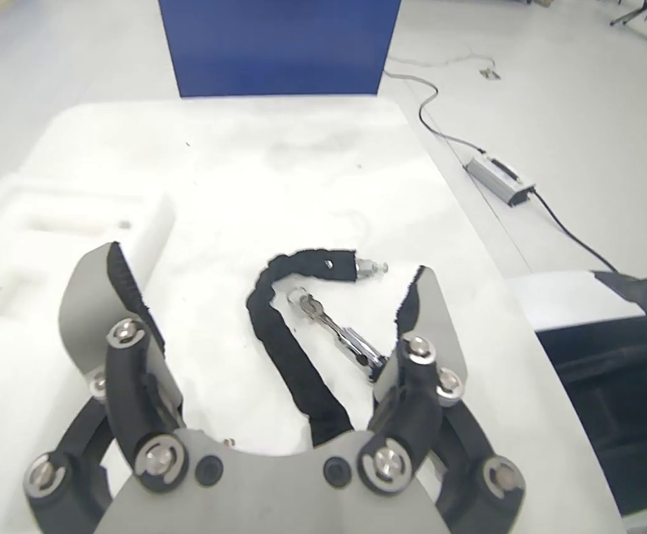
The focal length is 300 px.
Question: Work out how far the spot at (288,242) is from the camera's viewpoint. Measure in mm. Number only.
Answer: 336

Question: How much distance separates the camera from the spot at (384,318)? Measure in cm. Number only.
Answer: 29.7

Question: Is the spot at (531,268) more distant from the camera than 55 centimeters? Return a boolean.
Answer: True

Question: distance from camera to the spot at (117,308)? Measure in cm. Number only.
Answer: 8.3

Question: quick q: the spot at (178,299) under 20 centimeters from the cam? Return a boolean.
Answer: False

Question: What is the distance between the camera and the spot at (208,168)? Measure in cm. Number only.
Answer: 39.3

